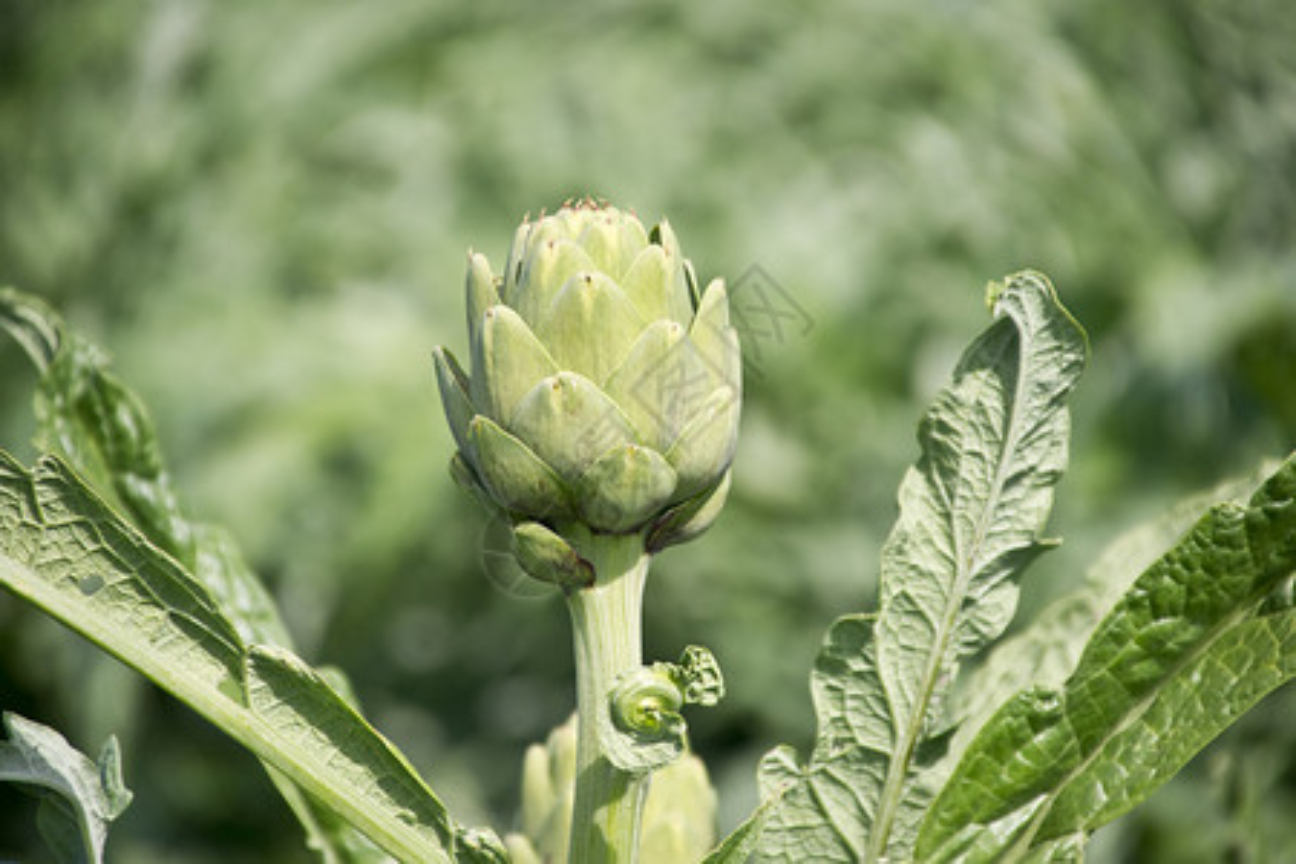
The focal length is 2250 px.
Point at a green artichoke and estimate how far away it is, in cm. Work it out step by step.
Pixel: (594, 387)
Endpoints: (577, 580), (588, 203)
Apparent size = sqrt((588 - 577)^2 + (580 - 203)^2) = 377 px
Physical size: about 10.5 cm
Depth = focal length * physical size / apparent size = 2250 * 10.5 / 377 = 62.7 cm
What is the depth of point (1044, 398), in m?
0.652
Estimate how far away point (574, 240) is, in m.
0.632
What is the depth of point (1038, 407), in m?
0.653
